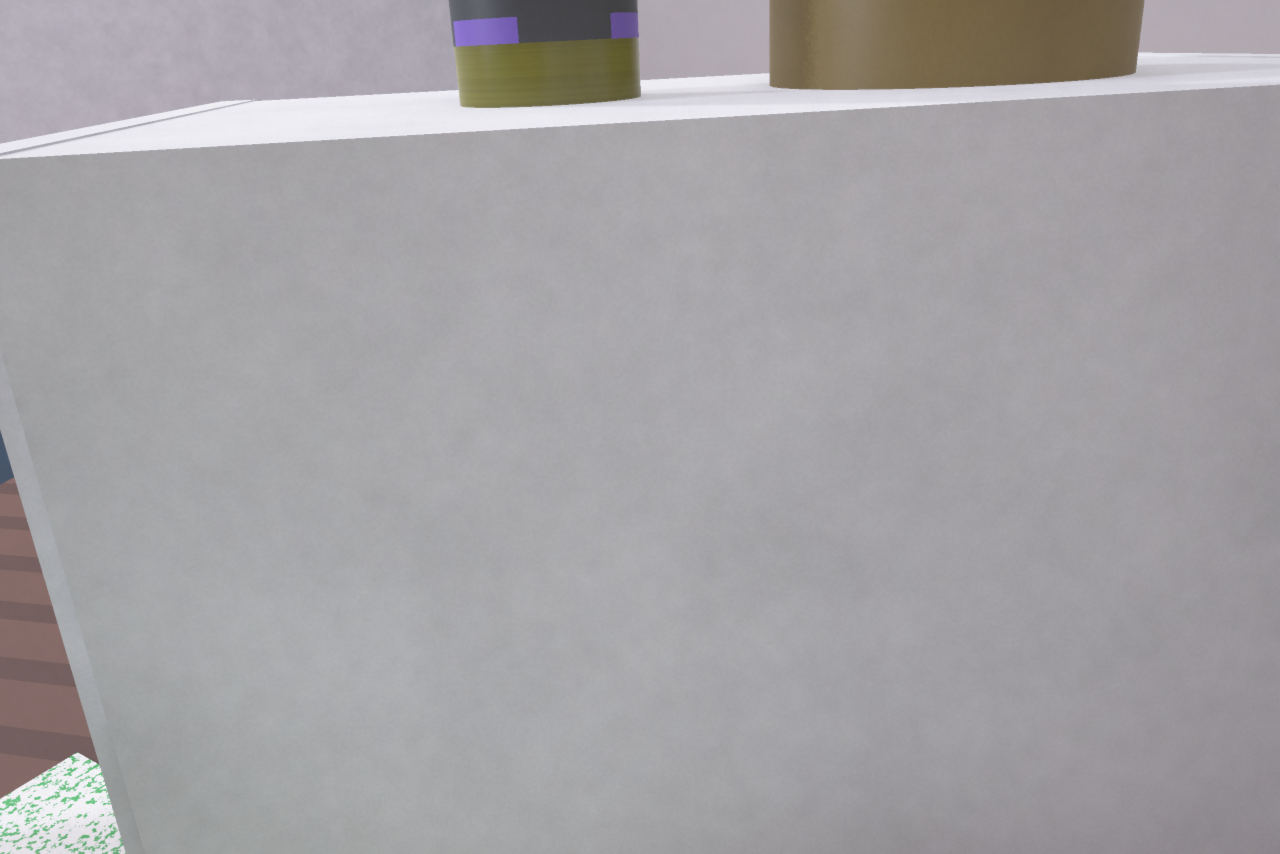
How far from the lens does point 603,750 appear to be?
9.44 inches

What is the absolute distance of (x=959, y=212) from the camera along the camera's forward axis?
204 mm

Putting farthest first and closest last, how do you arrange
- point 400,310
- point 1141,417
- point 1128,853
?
point 1128,853 → point 1141,417 → point 400,310

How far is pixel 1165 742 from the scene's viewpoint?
0.854 feet

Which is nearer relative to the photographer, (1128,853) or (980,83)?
(980,83)

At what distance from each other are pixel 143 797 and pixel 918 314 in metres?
0.20

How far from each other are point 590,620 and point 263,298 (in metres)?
0.10

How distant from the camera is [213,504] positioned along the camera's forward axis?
206 mm

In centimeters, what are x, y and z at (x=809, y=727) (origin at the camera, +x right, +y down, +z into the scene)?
(4.1, 7.3, 24.5)

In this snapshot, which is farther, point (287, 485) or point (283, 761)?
point (283, 761)

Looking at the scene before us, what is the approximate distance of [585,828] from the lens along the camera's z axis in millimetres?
247

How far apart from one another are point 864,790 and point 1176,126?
16.9 centimetres

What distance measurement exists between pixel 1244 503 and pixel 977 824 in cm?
10.5

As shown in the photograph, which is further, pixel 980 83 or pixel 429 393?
pixel 980 83

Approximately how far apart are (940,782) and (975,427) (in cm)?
9.7

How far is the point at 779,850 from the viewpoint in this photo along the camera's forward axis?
10.13 inches

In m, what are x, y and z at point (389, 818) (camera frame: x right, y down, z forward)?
(-0.060, 0.093, 0.239)

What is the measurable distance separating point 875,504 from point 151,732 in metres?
0.17

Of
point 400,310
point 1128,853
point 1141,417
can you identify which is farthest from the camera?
point 1128,853

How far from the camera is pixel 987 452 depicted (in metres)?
0.22

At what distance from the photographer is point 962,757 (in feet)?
0.83

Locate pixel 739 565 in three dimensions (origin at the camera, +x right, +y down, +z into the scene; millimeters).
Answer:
(22, 31, 226)

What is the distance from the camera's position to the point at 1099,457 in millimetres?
228
